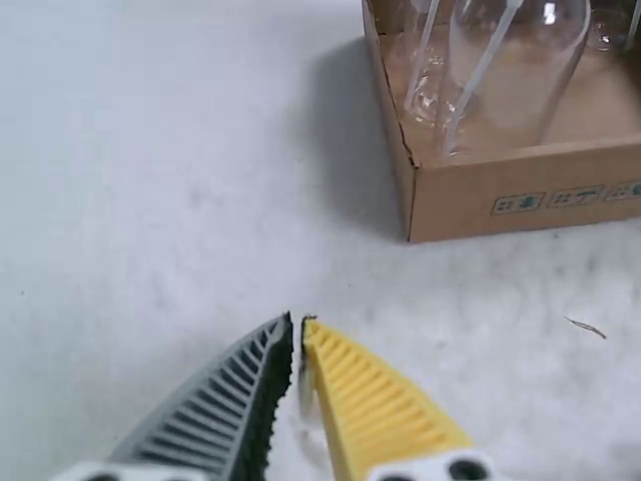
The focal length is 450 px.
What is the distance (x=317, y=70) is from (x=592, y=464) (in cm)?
22.4

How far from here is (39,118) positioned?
0.269 m

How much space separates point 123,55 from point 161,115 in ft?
0.217

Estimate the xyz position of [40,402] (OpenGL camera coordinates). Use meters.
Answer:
(-0.114, -0.064, -0.183)

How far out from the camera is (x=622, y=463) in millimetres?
147

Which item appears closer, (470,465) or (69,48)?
(470,465)

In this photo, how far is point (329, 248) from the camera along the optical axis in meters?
0.202

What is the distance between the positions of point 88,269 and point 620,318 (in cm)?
22.6

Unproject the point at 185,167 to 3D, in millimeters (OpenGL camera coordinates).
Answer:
(-71, 39, -236)

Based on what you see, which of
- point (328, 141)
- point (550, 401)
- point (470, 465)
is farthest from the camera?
point (328, 141)

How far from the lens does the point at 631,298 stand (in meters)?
0.174

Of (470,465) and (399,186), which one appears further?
(399,186)

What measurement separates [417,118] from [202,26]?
16.0 cm

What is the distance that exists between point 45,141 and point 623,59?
324 mm

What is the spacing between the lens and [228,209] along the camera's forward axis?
219 millimetres

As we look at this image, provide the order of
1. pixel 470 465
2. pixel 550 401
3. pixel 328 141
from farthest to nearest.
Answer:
1. pixel 328 141
2. pixel 550 401
3. pixel 470 465

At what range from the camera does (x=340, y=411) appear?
0.321ft

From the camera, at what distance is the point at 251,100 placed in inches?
10.01

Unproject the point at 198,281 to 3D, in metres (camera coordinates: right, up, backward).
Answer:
(-0.055, -0.017, -0.202)

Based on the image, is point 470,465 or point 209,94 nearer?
point 470,465

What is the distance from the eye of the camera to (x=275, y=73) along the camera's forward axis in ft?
0.861

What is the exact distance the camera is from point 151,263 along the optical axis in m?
0.210
